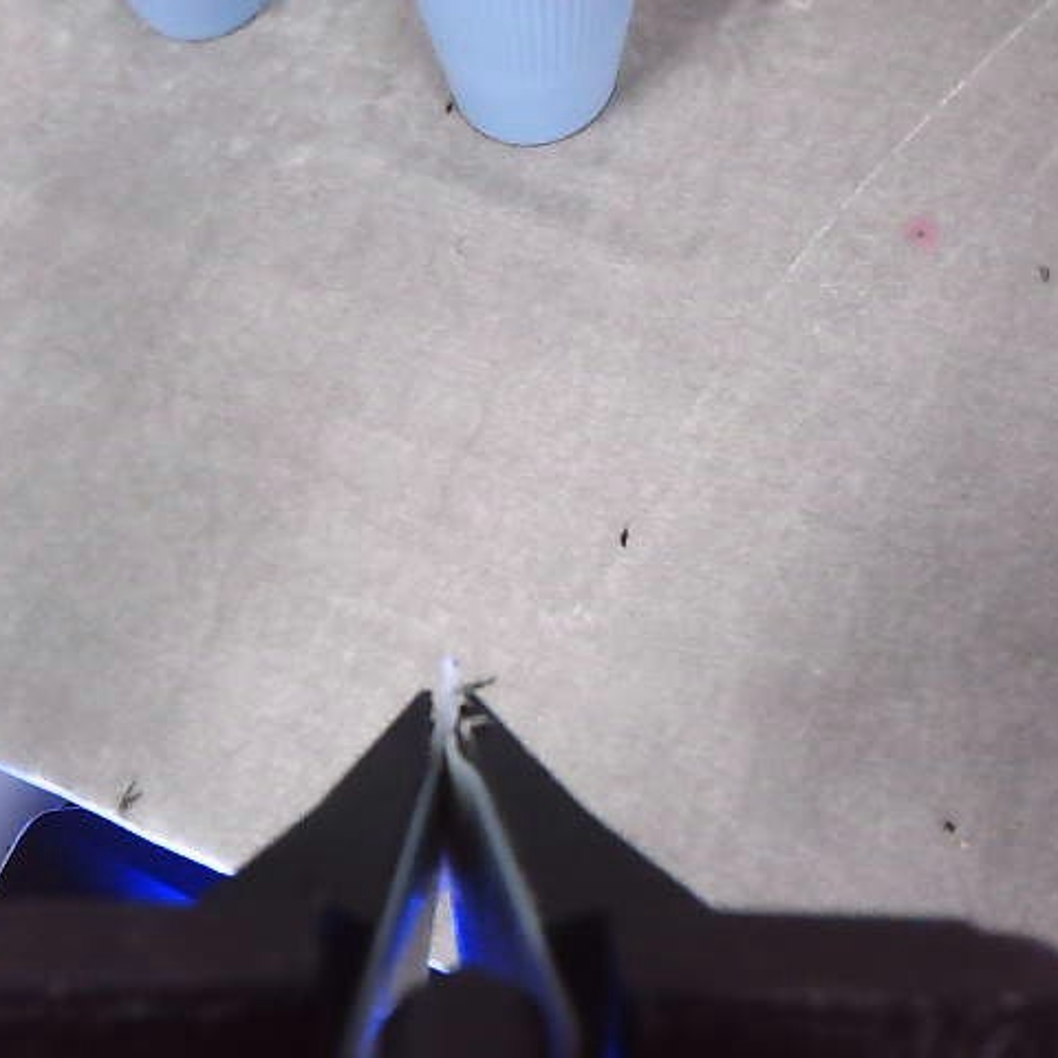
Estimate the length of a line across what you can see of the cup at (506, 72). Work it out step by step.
Actual size ≈ 5.2 cm
Opposite edges: (446, 72), (616, 72)
Size in the image = 616 − 446 = 170 px
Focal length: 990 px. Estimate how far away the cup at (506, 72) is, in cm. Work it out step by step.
Distance from the camera = focal length × actual size ÷ size in the image = 990 × 5.2 ÷ 170 = 30.3 cm
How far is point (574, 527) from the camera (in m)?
0.30
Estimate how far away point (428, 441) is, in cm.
31.1
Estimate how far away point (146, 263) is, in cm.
34.4
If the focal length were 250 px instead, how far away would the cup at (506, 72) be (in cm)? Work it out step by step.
Distance from the camera = focal length × actual size ÷ size in the image = 250 × 5.2 ÷ 170 = 7.6 cm
